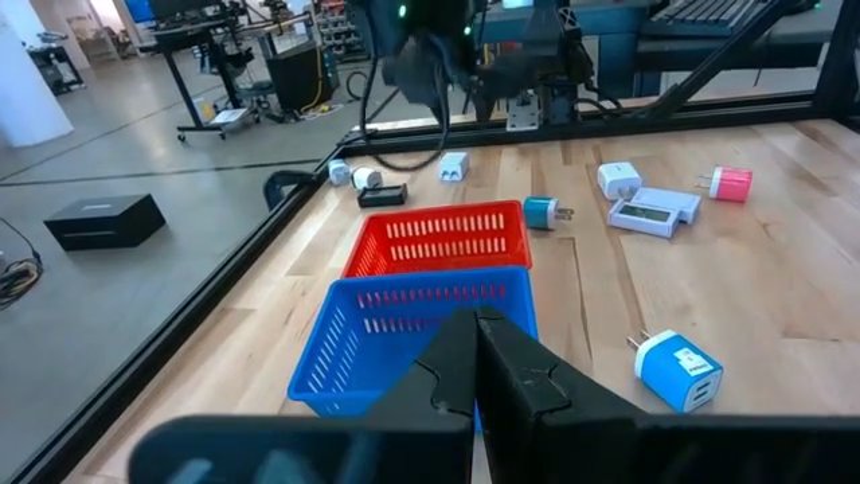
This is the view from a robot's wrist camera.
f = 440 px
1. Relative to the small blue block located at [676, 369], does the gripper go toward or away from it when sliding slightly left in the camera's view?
Away from.
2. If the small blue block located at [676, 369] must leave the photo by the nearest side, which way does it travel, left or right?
Right.
